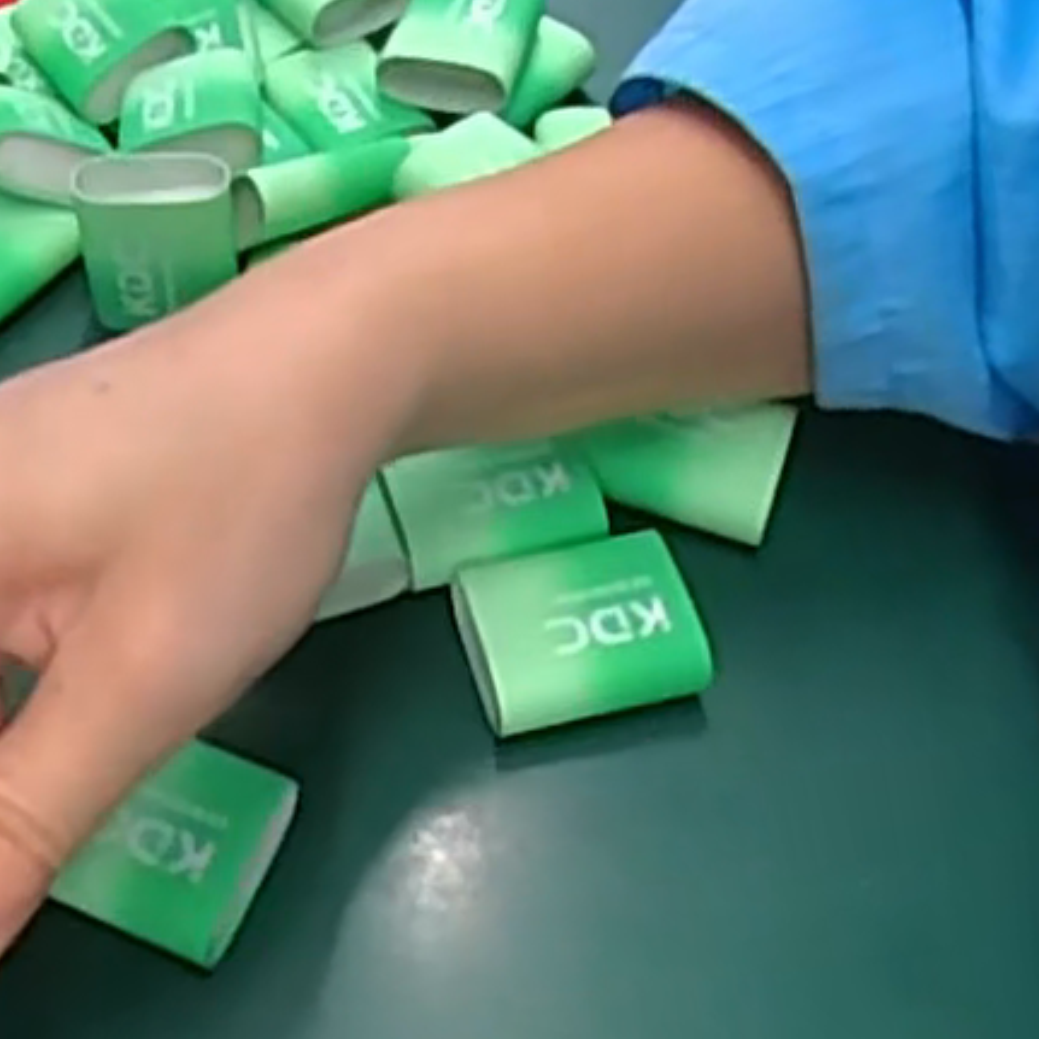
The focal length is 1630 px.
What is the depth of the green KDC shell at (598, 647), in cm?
31.3
